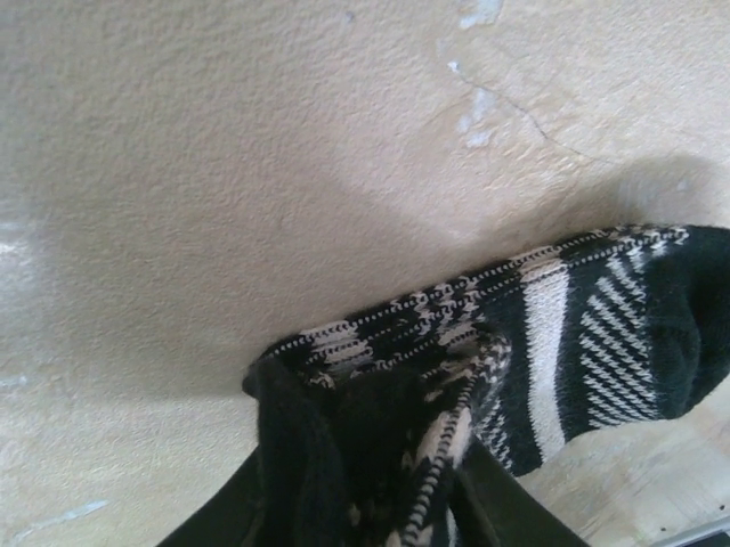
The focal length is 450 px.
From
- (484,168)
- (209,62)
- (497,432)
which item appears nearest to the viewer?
(209,62)

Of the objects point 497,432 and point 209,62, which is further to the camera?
point 497,432

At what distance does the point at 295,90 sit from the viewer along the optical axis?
0.070m

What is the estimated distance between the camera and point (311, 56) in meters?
0.068

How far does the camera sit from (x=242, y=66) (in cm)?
6.5

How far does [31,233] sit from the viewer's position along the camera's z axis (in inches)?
2.60

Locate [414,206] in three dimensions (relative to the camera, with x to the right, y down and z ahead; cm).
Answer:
(1.1, -1.3, 8.9)

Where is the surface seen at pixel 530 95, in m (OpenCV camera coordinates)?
(0.033, -0.034, 0.085)

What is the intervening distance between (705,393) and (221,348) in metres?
0.134

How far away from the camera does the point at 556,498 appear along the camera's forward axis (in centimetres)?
19.5

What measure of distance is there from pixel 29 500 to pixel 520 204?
0.122 meters

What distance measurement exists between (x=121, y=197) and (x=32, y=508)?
2.89 inches

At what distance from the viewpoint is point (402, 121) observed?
0.079 m

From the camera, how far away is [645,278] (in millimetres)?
104

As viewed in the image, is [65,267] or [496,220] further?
[496,220]

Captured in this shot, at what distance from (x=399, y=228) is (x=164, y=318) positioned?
0.158ft

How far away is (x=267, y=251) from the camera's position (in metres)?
0.082

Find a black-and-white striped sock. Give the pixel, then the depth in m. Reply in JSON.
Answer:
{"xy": [570, 331], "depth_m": 0.108}
